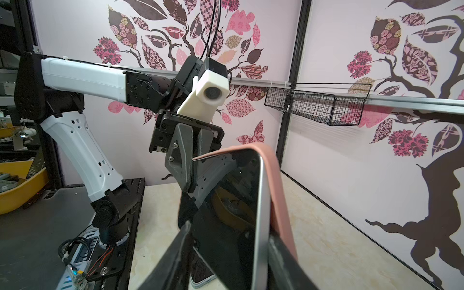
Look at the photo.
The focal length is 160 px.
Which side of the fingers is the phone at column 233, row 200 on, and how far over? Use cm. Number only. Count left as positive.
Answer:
-0.4
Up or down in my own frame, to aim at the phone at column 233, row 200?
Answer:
up
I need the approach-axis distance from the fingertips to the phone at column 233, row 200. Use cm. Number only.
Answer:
0.9
